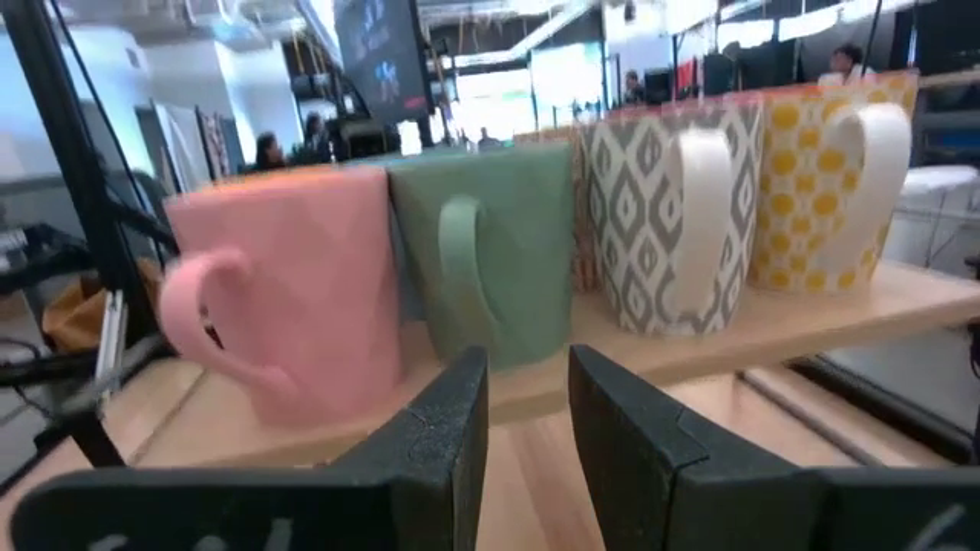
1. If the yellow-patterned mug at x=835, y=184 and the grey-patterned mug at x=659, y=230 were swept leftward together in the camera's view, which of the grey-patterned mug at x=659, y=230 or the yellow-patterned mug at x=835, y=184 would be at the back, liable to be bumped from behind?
the yellow-patterned mug
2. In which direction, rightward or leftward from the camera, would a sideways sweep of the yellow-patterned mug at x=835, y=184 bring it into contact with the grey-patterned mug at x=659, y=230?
leftward
